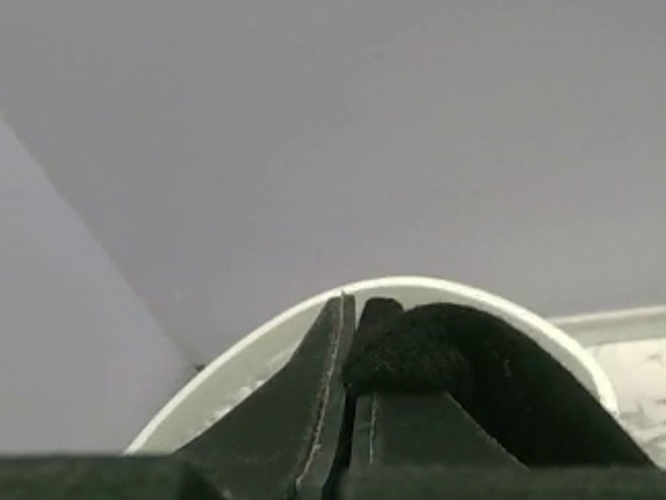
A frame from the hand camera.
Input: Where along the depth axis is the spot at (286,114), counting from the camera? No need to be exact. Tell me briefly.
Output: 69 centimeters from the camera.
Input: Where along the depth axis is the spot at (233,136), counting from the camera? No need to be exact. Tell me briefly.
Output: 72 centimeters from the camera.
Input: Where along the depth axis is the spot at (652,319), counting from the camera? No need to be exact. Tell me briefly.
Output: 77 centimeters from the camera.
